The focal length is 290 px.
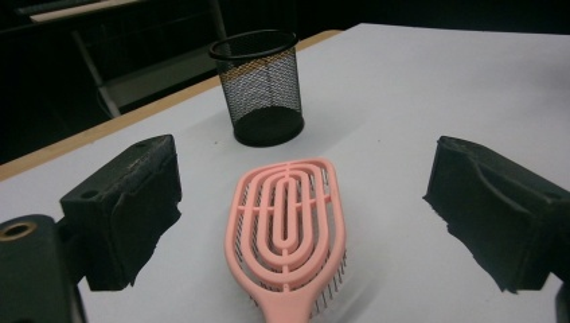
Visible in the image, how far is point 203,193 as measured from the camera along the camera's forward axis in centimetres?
26.6

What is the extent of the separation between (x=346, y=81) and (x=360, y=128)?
0.432 feet

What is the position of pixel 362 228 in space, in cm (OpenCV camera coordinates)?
(5.6, 4.8, 21.3)

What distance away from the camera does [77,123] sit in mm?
1439

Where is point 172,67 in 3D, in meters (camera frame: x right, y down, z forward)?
(-0.653, -0.544, 1.688)

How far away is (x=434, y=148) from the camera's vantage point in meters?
0.274

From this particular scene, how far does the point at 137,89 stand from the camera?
5.217 ft

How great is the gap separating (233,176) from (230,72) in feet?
0.324

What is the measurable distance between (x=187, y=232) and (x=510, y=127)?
1.042 ft

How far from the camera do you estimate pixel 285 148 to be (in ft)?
1.004

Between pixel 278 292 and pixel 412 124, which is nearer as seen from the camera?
pixel 278 292

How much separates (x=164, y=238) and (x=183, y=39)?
75.15 inches

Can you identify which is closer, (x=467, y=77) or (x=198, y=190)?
(x=198, y=190)

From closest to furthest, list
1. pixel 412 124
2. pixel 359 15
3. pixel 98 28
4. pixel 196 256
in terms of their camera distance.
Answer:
pixel 196 256 < pixel 412 124 < pixel 359 15 < pixel 98 28

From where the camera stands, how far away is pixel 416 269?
181 mm

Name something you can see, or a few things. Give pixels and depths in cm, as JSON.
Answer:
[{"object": "pink plastic slotted hairbrush", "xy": [289, 228], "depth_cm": 17.6}]

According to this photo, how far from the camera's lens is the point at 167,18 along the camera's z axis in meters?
1.775

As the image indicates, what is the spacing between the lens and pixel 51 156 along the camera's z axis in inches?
15.08
